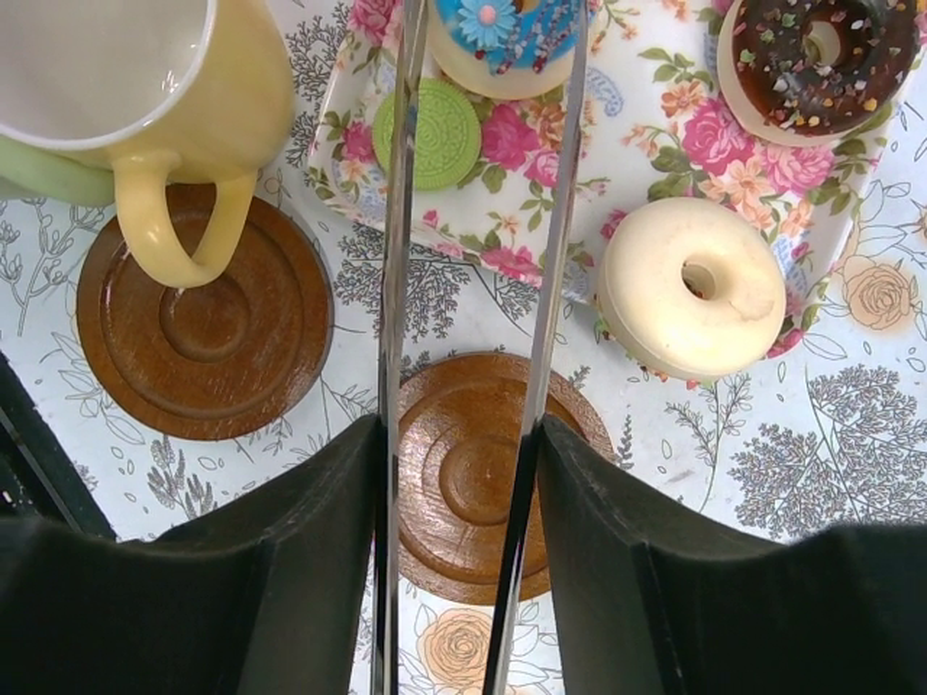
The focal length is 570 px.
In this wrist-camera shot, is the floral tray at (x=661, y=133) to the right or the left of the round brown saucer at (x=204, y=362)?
right
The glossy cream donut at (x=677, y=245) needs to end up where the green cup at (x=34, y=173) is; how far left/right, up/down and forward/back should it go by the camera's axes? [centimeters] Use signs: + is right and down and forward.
[-20.0, -1.4, -3.6]
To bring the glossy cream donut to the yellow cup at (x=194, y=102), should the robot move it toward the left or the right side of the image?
left
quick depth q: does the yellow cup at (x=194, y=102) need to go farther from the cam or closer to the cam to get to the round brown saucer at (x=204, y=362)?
farther
